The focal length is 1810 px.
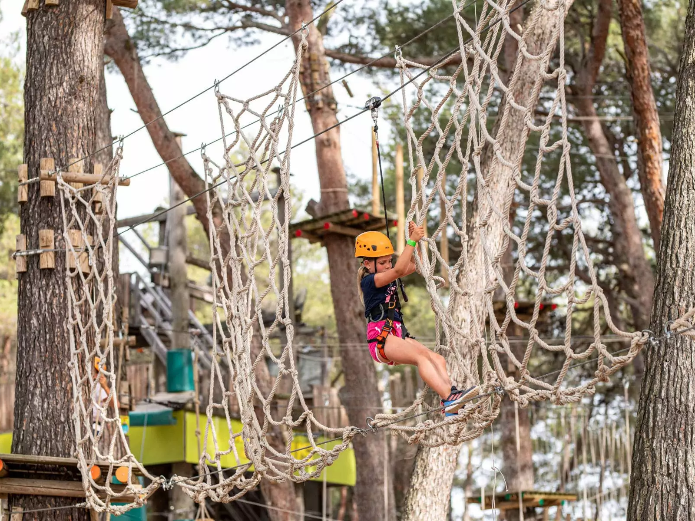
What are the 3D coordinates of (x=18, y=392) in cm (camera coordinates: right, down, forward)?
(-148, 60, 818)

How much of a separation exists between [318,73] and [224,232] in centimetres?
148

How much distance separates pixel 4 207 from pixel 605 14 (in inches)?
416

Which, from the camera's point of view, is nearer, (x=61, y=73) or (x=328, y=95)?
(x=61, y=73)

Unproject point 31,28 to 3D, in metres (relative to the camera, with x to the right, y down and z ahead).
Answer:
(-1.55, -1.14, 8.90)

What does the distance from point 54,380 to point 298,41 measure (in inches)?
244

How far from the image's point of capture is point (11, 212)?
24.2 m

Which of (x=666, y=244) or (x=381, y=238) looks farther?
(x=666, y=244)

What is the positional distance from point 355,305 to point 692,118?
657 centimetres

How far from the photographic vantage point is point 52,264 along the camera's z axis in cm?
833

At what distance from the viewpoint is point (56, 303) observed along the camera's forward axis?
27.3 ft

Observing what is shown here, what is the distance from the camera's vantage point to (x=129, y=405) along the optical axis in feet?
40.1

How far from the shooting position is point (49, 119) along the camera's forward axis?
8.66 metres

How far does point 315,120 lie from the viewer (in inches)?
570

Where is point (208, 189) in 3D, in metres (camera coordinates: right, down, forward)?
(-0.57, -0.29, 7.45)

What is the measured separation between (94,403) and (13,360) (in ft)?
58.3

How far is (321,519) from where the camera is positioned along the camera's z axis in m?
17.9

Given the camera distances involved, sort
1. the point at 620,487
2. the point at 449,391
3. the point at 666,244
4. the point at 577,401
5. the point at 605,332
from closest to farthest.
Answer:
the point at 577,401 < the point at 449,391 < the point at 666,244 < the point at 620,487 < the point at 605,332

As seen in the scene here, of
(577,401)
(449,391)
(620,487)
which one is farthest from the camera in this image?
(620,487)

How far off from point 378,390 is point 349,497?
17.9 m

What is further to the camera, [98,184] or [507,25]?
[98,184]

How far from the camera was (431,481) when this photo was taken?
9.79 metres

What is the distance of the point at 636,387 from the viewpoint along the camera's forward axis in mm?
21682
